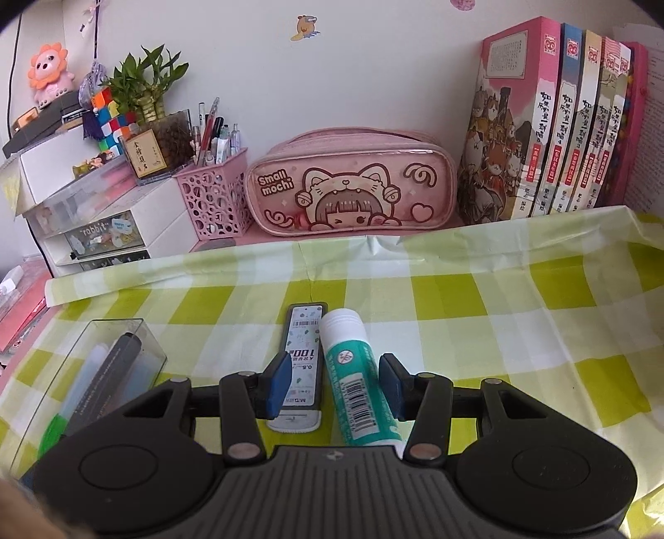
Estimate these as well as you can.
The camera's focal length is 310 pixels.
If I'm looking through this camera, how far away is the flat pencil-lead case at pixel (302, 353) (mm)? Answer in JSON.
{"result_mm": 208}

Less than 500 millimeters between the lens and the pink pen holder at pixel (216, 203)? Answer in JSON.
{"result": true}

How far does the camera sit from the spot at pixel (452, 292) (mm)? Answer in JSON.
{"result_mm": 244}

